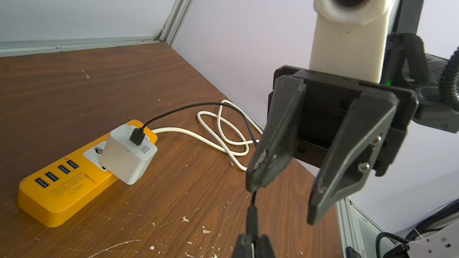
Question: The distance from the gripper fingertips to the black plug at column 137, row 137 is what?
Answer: approx. 198 millimeters

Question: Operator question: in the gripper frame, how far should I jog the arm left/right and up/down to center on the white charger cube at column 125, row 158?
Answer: left by 147 millimeters and down by 52 millimeters

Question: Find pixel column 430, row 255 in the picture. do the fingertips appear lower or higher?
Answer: higher

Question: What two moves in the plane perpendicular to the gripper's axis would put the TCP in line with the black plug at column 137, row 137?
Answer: left by 133 millimeters and down by 31 millimeters

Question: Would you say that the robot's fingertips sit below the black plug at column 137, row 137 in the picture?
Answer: yes

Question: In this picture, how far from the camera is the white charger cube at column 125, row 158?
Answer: approx. 237 millimeters

